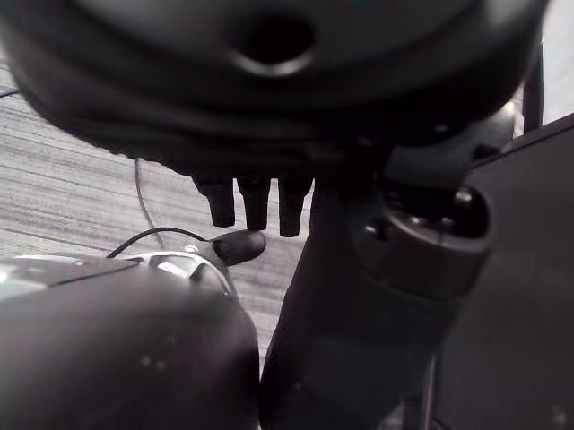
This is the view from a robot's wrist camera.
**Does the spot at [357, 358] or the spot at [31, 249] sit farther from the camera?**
The spot at [31, 249].

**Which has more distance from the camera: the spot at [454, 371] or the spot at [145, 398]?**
The spot at [454, 371].

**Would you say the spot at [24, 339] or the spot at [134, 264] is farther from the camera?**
The spot at [134, 264].

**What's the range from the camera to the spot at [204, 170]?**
69 mm.

